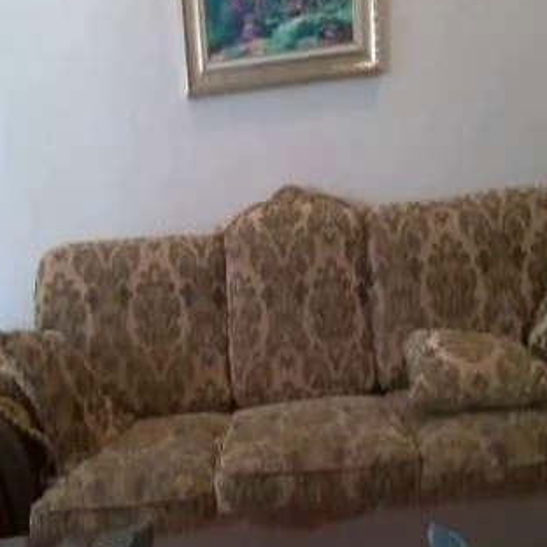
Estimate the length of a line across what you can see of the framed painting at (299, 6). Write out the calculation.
Physical size ~ 77.5 cm
Endpoints: (182, 8), (375, 6)
Apparent size = sqrt((375 - 182)**2 + (8 - 6)**2) = 193 px
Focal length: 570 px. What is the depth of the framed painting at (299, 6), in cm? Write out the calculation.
Distance = focal length * physical size / apparent size = 570 * 77.5 / 193 = 228.9 cm
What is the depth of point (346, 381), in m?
2.073
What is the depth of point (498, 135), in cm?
233.0
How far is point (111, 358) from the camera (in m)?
2.117
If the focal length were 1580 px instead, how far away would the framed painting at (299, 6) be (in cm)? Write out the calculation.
Distance = focal length * physical size / apparent size = 1580 * 77.5 / 193 = 634.5 cm
